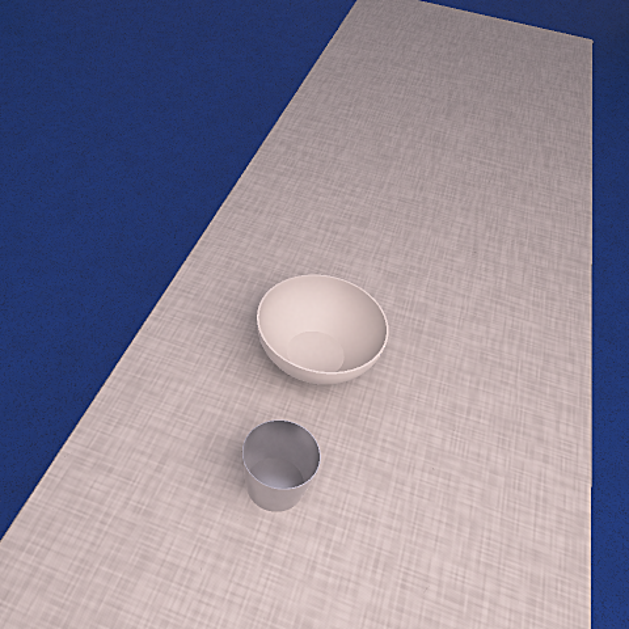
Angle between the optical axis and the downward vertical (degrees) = 43
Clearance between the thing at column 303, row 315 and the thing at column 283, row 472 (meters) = 0.068
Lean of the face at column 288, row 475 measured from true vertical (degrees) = 90
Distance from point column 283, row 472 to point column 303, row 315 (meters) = 0.214
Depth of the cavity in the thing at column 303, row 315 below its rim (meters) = 0.059
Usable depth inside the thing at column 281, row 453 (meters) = 0.060
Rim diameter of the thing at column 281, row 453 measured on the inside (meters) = 0.074
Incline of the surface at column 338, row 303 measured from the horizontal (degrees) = 58
